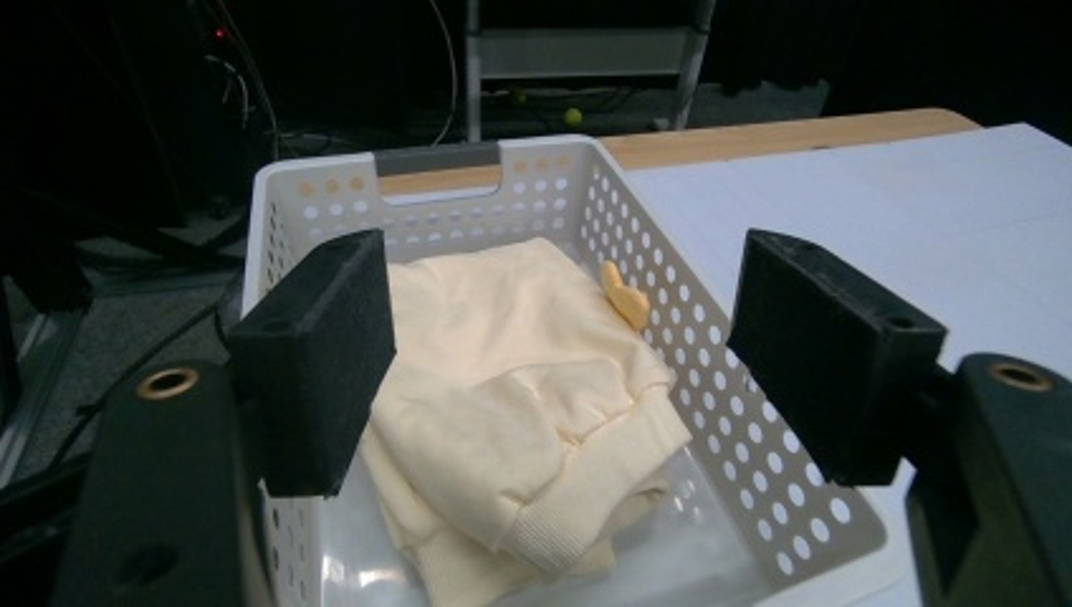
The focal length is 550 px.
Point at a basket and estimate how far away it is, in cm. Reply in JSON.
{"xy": [764, 537], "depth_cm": 24.0}
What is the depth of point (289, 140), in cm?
175.3
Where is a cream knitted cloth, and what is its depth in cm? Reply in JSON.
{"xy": [522, 436], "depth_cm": 22.3}
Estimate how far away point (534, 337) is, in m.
0.298
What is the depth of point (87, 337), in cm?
115.9
